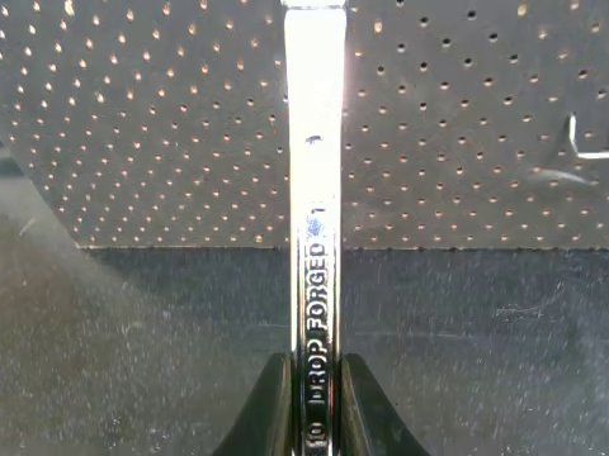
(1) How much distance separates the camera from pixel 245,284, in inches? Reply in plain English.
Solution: The camera sees pixel 245,284 at a depth of 14.5 inches.
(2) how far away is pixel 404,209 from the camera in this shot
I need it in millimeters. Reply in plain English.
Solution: Pixel 404,209 appears at a camera distance of 328 millimeters.
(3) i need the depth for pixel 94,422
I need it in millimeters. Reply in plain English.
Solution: Pixel 94,422 has a depth from the camera of 311 millimeters.
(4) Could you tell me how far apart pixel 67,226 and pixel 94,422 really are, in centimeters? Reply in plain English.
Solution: The distance from pixel 67,226 to pixel 94,422 is 20.2 centimeters.
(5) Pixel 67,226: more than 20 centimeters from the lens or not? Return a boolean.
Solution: True
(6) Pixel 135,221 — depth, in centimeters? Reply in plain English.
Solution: From where the picture was taken, pixel 135,221 is about 39.6 centimeters away.
